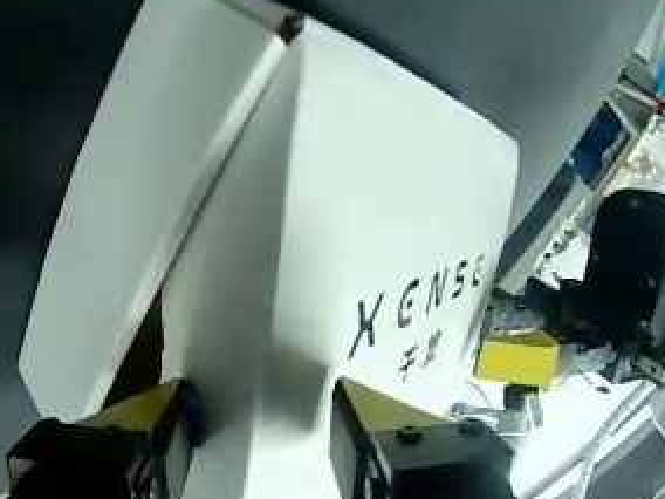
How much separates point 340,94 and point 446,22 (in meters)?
0.121

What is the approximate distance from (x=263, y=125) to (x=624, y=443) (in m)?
4.635

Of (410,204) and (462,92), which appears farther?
(462,92)

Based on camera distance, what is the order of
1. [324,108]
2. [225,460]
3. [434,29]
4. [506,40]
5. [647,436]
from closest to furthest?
[324,108]
[225,460]
[434,29]
[506,40]
[647,436]

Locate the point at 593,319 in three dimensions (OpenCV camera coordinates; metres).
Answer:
(0.164, 0.046, 0.277)

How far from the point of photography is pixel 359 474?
0.295 feet

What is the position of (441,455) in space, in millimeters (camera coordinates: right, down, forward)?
(20, 36, 80)

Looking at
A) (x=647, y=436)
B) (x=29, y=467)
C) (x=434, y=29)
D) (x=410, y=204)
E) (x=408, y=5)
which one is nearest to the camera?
(x=29, y=467)

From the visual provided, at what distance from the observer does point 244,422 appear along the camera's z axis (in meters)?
0.105

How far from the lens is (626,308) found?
0.269 metres

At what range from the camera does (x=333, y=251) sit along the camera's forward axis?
0.106m

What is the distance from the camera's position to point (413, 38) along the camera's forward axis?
7.02 inches

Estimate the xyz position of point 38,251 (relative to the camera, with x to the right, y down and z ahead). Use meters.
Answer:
(-0.080, 0.002, 0.119)

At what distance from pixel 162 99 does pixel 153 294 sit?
0.143ft

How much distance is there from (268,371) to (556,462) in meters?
4.640

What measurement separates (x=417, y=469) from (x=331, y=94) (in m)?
0.069

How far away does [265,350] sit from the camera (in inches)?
3.87

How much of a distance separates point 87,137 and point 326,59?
2.43 inches

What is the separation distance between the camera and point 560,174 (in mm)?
1099

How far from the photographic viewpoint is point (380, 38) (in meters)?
0.164

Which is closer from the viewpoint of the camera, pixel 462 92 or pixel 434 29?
pixel 434 29

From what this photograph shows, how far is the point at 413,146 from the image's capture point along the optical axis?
126 mm
